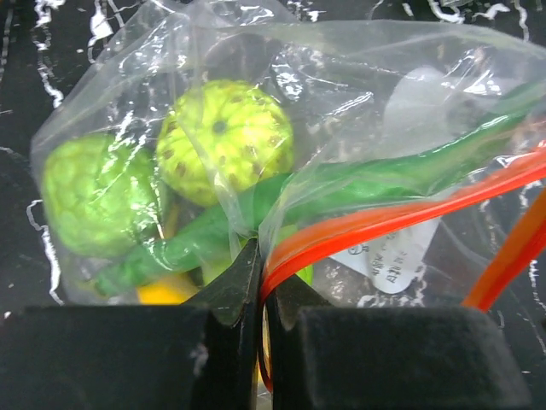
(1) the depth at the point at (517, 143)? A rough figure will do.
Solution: ~236 mm.
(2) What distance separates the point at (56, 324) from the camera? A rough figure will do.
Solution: ~32 mm.
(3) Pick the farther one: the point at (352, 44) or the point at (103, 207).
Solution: The point at (352, 44).
